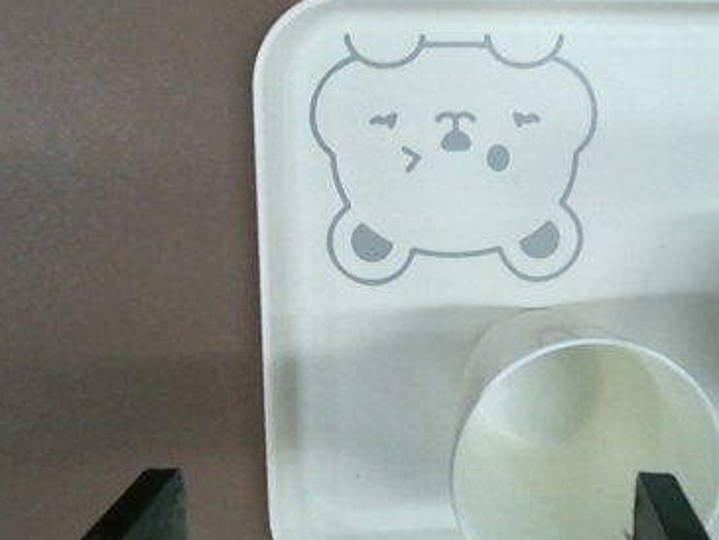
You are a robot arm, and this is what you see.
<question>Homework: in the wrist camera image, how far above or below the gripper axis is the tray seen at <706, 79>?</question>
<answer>up by 10.5 cm</answer>
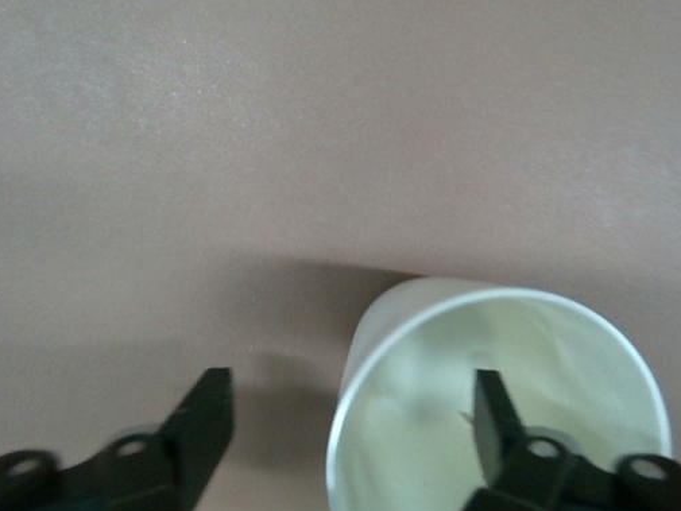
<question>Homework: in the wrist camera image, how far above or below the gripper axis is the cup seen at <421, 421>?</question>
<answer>down by 1.6 cm</answer>
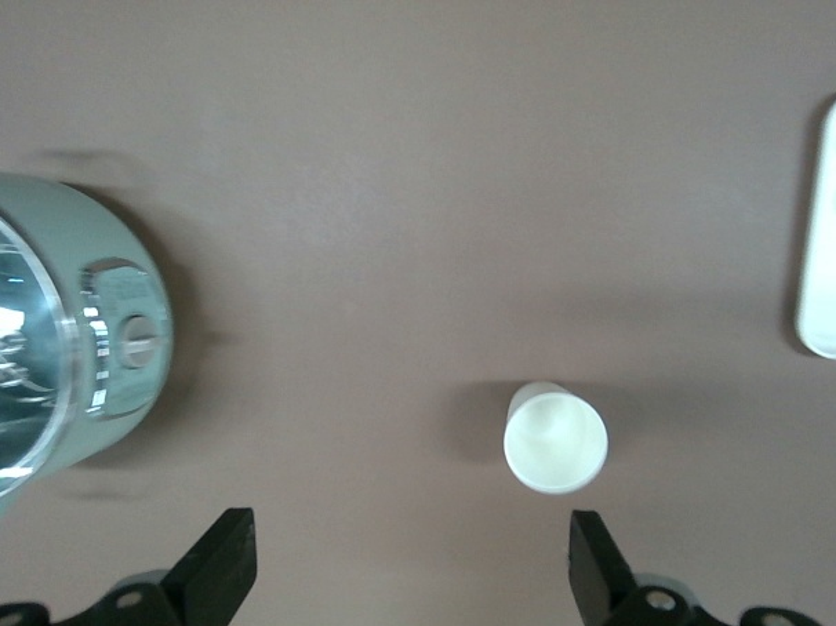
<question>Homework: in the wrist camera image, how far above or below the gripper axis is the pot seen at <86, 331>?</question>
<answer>up by 4.9 cm</answer>
